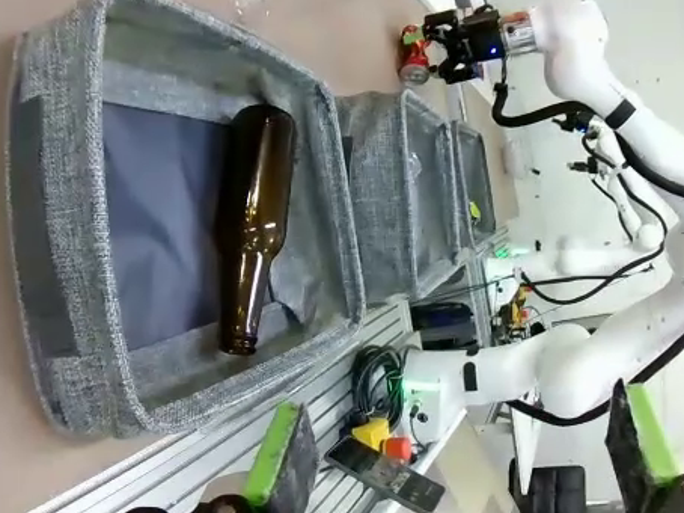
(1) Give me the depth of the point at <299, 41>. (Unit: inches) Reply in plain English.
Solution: Relative to the camera, the point at <299, 41> sits at a depth of 23.4 in.
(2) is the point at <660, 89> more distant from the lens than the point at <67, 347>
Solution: yes
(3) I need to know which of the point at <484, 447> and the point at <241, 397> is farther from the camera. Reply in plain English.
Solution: Of the point at <484, 447> and the point at <241, 397>, the one with the larger depth is the point at <484, 447>.
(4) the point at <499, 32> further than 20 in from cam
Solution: yes
